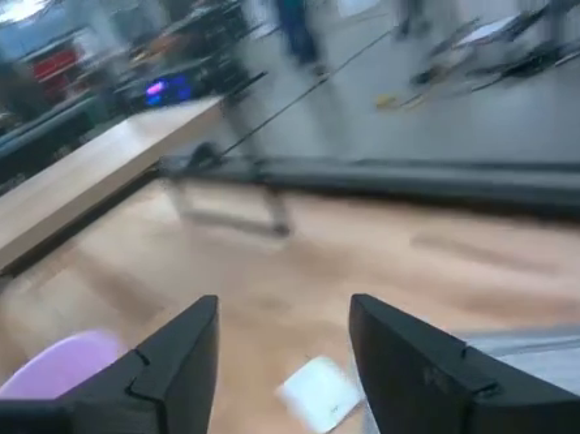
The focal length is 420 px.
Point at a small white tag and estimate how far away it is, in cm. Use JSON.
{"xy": [318, 392], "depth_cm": 25.9}
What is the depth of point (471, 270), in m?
0.288
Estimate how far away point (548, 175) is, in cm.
31.1
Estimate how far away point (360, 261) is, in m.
0.346
